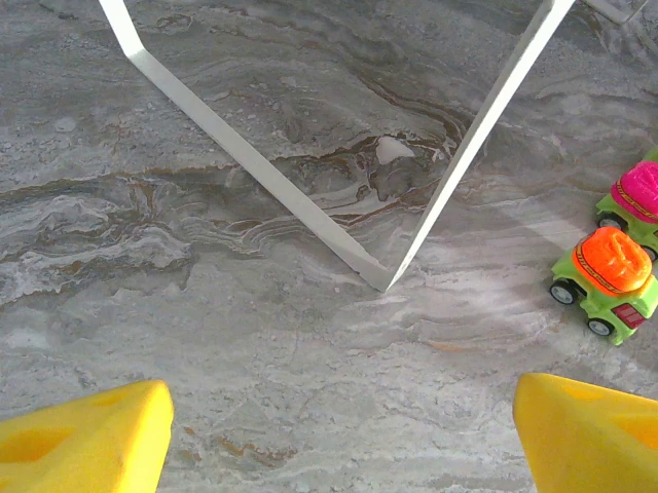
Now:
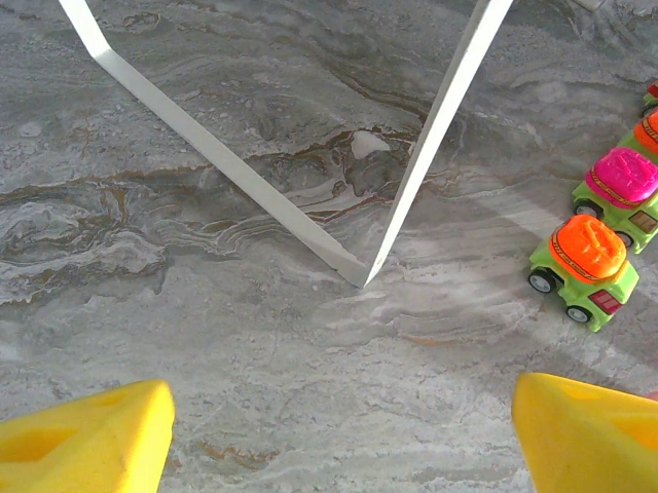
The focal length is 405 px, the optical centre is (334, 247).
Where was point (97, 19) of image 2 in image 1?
[132, 19]
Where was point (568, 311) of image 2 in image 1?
[589, 324]
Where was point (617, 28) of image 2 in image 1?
[645, 42]
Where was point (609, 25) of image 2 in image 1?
[636, 39]
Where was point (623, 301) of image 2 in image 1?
[647, 315]
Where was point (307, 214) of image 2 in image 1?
[331, 216]
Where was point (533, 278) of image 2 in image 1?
[554, 289]
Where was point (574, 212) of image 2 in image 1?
[597, 224]
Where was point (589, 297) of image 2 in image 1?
[612, 310]
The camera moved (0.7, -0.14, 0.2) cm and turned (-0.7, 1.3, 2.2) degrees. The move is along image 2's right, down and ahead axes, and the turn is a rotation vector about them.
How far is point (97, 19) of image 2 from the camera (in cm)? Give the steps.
In image 1: (132, 19)
Lens distortion: small
With the camera's turn undone = (132, 19) rotated by (0.7, -1.3, -2.2) degrees = (110, 18)
Disparity in x = 110 − 97 = 13 px
Pixels from centre = 110 − 334 = -224 px
Depth = (focal length × move right − pixels from centre × move ahead) ÷ disparity = (405 × 0.7 − (-224) × 0.2) ÷ 13 = (283.5 − (-44.8)) ÷ 13 = 328.3 ÷ 13 = 25.3 cm
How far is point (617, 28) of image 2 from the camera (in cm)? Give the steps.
In image 1: (645, 42)
Lens distortion: small
With the camera's turn undone = (645, 42) rotated by (0.7, -1.3, -2.2) degrees = (625, 28)
Disparity in x = 625 − 617 = 8 px, too small to triangulate
Depth by eye ≈ 29.1 cm
